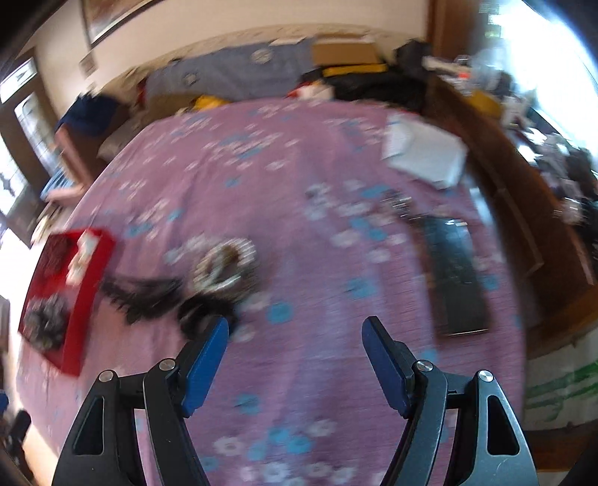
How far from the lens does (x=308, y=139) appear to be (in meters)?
0.38

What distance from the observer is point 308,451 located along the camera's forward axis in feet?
0.49

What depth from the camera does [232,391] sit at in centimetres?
18.4

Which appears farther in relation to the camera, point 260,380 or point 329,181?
point 329,181

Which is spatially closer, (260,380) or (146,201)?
(260,380)

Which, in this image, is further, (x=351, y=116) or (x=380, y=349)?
(x=351, y=116)

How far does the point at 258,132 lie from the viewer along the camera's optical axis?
41.3cm

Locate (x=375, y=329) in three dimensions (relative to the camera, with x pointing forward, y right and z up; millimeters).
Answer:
(97, 36, -33)

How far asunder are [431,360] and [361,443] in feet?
0.34

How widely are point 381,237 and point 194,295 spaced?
225 millimetres

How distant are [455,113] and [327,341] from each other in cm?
79.5

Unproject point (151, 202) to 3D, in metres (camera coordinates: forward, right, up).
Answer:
(0.330, -0.245, 0.095)

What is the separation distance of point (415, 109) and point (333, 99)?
17.41 inches

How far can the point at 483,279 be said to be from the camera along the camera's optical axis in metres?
0.22

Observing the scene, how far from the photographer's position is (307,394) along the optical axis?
18.1 cm

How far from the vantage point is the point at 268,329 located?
8.48 inches

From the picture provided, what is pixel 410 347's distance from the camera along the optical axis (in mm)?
193

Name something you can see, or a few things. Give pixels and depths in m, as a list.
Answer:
- dark phone [455, 276]: 0.219 m
